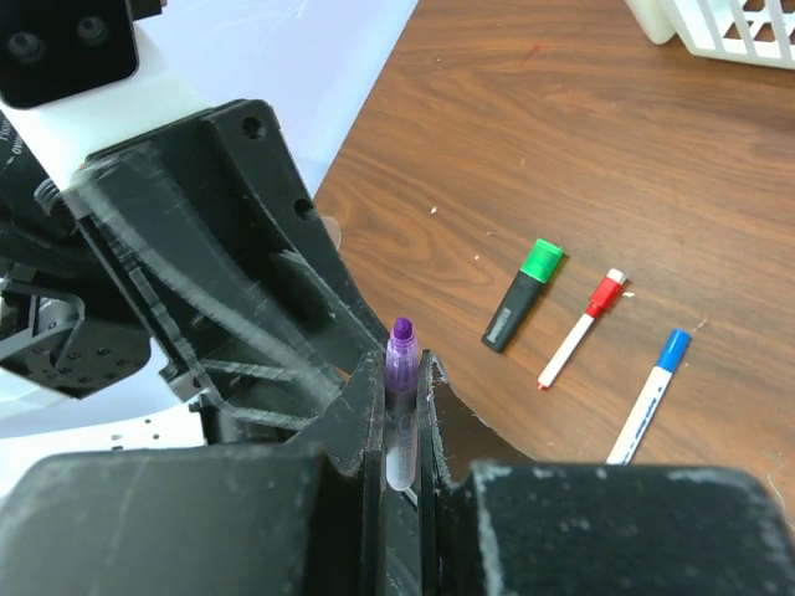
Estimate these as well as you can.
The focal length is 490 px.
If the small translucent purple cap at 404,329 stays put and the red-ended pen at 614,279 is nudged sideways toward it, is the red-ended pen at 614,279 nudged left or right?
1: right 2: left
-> 2
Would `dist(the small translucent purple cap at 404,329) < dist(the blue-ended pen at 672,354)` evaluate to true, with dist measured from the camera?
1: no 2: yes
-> 2
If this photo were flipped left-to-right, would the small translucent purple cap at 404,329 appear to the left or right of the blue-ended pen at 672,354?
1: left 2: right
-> 2
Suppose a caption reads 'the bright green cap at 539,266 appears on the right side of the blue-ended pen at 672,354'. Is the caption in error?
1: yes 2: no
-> 1
